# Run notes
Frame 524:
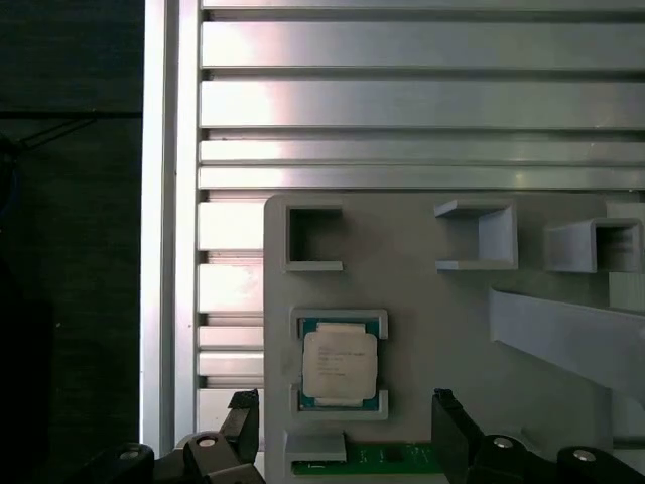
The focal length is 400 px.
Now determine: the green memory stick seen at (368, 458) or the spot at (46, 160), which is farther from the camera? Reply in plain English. Checking the green memory stick seen at (368, 458) against the spot at (46, 160), the farther from the camera turns out to be the spot at (46, 160).
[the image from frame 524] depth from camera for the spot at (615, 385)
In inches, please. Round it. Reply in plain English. The camera is separated from the spot at (615, 385) by 6 in.
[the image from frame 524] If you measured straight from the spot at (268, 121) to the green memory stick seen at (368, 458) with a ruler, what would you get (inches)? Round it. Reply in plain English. Going straight from the spot at (268, 121) to the green memory stick seen at (368, 458) covers 8 in.
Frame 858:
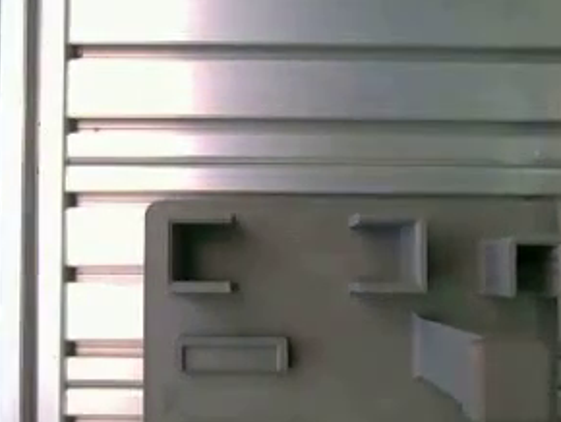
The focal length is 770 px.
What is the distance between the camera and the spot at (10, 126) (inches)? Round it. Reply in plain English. The depth at the spot at (10, 126) is 16 in.
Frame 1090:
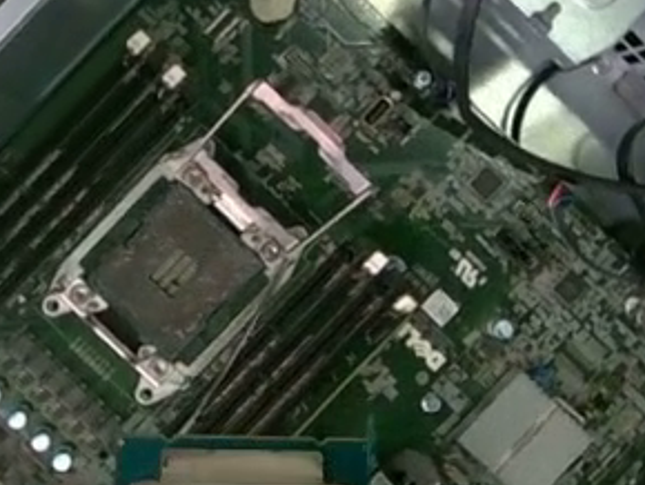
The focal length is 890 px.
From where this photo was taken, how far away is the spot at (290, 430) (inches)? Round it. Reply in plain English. Measured from the camera, the spot at (290, 430) is 15 in away.
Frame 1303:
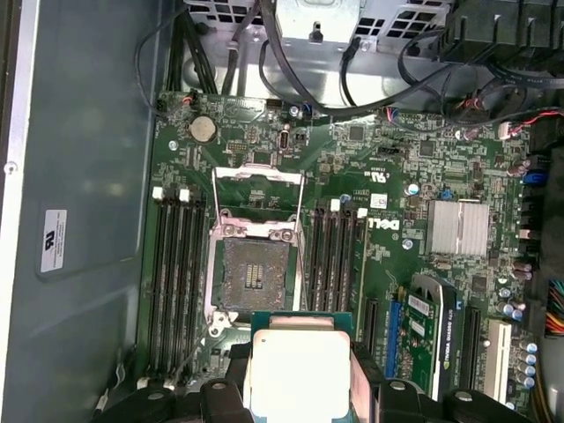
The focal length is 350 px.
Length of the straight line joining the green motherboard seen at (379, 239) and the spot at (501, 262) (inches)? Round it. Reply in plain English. In the real scene, the green motherboard seen at (379, 239) and the spot at (501, 262) are separated by 4 in, point to point.
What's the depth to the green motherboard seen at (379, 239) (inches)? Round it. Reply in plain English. In camera coordinates, the green motherboard seen at (379, 239) has a depth of 11 in.
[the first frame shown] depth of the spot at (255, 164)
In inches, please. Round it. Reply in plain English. From where the picture was taken, the spot at (255, 164) is about 10 in away.
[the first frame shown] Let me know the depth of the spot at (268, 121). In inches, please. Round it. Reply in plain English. Looking through the camera, the spot at (268, 121) is about 10 in away.
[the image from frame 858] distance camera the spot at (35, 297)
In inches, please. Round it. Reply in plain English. From where the picture was taken, the spot at (35, 297) is about 16 in away.
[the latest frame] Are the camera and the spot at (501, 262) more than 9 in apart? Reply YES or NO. YES.
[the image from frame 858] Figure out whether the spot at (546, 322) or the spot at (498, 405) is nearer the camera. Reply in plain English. The spot at (498, 405) and the spot at (546, 322) differ in depth, and the closer of them is the spot at (498, 405).
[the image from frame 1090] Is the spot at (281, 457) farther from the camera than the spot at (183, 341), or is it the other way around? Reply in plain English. Between the spot at (281, 457) and the spot at (183, 341), the object deeper in the scene is the spot at (183, 341).
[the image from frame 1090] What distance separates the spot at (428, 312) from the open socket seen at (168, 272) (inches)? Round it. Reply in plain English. Straight-line distance, the spot at (428, 312) to the open socket seen at (168, 272): 5 in.
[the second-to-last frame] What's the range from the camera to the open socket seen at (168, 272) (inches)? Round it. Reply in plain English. The open socket seen at (168, 272) has a depth from the camera of 15 in.
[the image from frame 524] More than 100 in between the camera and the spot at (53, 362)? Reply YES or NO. NO.
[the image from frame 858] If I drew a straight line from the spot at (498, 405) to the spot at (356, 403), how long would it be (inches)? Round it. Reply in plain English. In the real scene, the spot at (498, 405) and the spot at (356, 403) are separated by 6 in, point to point.
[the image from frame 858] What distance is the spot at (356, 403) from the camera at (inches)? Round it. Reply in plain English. The picture puts the spot at (356, 403) at a depth of 16 in.
